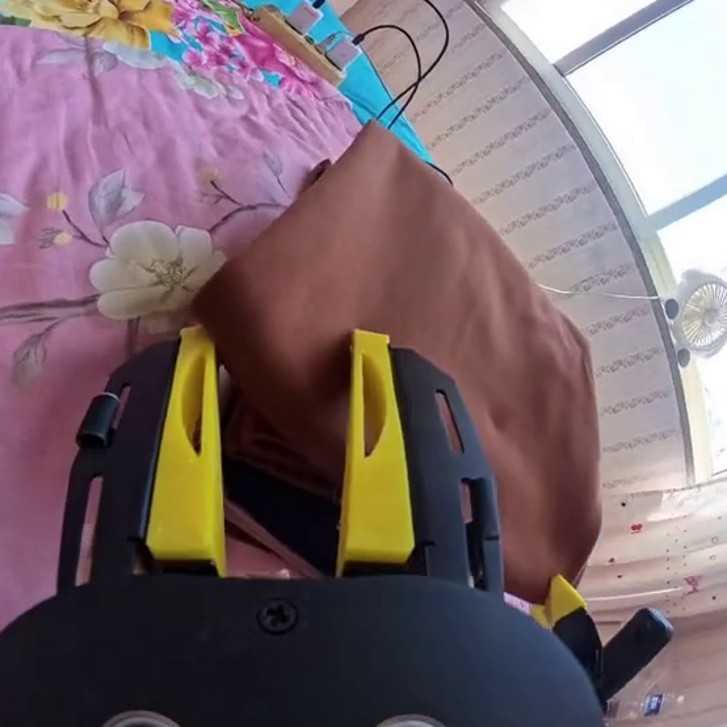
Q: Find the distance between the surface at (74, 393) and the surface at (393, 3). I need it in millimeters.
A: 1819 mm
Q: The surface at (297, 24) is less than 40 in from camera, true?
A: yes
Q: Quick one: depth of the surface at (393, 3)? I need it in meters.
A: 1.105 m
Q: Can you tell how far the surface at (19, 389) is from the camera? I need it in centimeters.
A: 14.2 cm
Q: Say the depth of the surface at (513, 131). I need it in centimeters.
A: 111.5 cm
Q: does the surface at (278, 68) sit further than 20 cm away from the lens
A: yes
